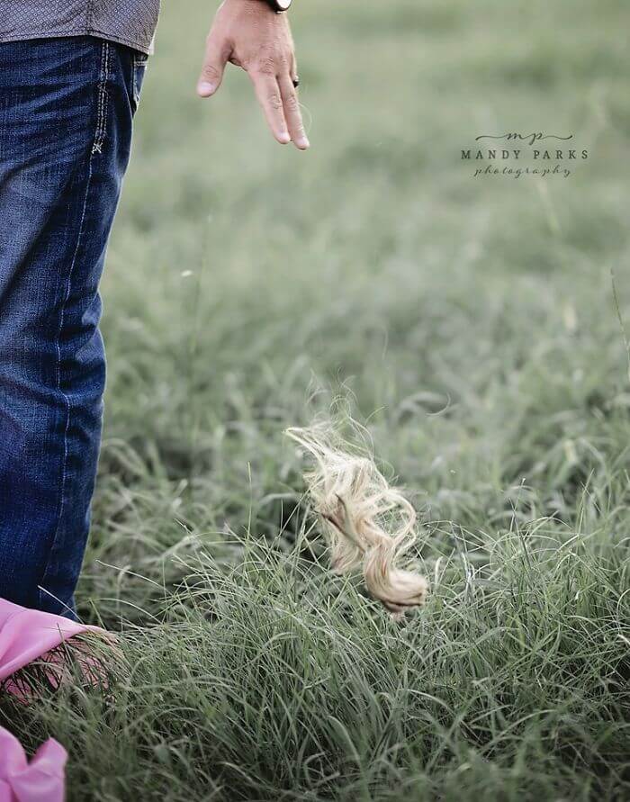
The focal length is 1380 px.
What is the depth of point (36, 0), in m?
1.726
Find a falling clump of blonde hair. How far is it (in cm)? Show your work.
Pixel: (362, 518)
Endpoints: (311, 426), (410, 608)
Size in the image = sqrt((410 - 311)**2 + (608 - 426)**2) = 207 px
Physical size ~ 26.0 cm
Distance from the camera = focal length * physical size / size in the image = 1380 * 26.0 / 207 = 173.3 cm
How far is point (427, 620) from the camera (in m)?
1.866
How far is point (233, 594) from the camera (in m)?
1.884
